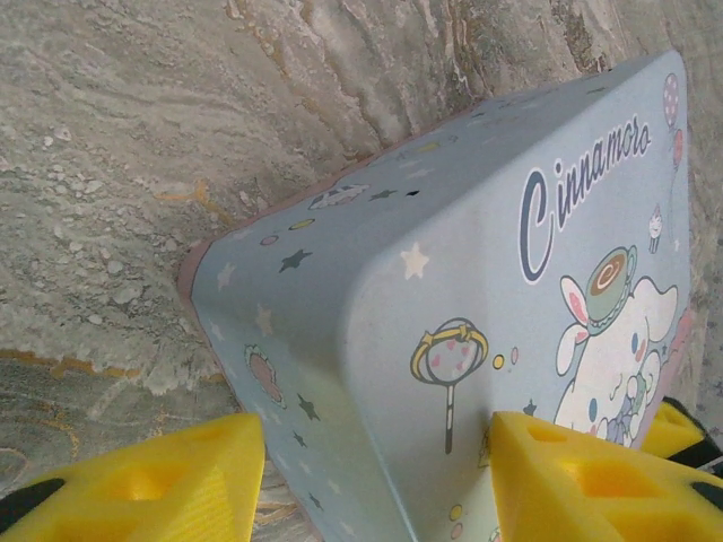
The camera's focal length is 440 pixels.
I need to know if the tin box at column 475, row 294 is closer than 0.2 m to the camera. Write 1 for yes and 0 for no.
1
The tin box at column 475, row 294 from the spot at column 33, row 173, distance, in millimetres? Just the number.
99
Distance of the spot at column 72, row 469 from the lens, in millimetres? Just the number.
67
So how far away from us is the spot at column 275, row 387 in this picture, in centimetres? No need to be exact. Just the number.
10
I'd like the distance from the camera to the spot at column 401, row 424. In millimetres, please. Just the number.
74
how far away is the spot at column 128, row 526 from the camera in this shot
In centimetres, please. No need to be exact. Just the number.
6
